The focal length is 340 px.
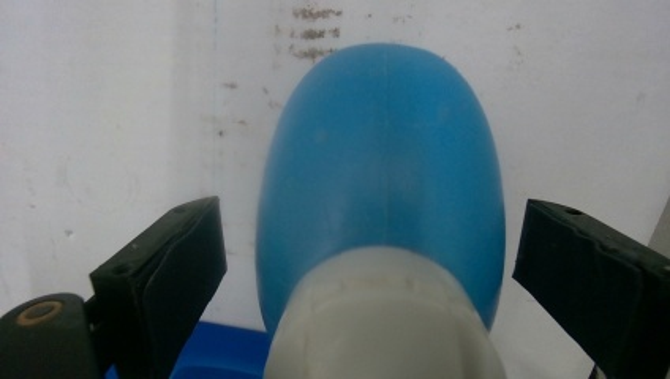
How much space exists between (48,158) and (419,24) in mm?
269

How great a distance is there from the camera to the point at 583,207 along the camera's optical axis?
0.223 metres

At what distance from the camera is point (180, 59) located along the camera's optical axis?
0.216 meters

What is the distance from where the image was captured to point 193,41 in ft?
0.696

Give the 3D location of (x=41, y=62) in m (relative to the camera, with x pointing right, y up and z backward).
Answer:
(-0.193, 0.084, -0.224)

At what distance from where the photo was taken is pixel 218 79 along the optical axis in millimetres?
218

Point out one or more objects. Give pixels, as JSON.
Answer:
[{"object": "bottle", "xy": [381, 182]}]

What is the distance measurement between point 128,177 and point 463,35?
240 millimetres

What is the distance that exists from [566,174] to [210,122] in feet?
0.764

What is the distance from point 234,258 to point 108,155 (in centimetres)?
11.4

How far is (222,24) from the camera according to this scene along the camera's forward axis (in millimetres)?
208

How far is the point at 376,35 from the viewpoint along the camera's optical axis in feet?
0.667

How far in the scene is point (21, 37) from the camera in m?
0.220

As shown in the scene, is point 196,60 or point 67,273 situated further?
point 67,273

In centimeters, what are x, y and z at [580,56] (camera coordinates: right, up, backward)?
(14.3, 7.8, -19.8)

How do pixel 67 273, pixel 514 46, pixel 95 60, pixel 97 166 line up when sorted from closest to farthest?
1. pixel 514 46
2. pixel 95 60
3. pixel 97 166
4. pixel 67 273

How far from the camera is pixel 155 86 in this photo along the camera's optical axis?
222 millimetres

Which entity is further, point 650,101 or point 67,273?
point 67,273
